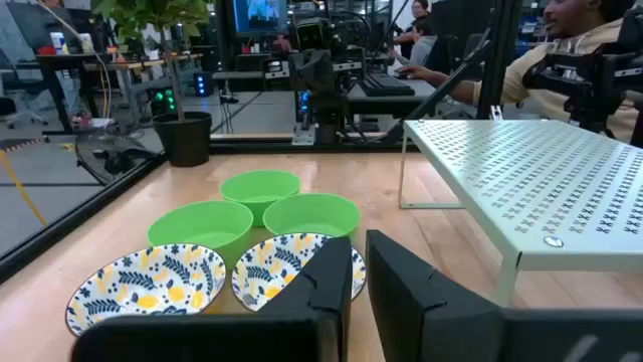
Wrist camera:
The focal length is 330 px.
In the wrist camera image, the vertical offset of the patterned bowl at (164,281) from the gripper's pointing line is one hundred forty-four millimetres down.
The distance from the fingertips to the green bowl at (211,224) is three hundred fifty-seven millimetres.
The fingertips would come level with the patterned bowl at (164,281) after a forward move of one hundred seventy-one millimetres.
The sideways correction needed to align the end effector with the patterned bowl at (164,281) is one hundred sixty-nine millimetres to the left.
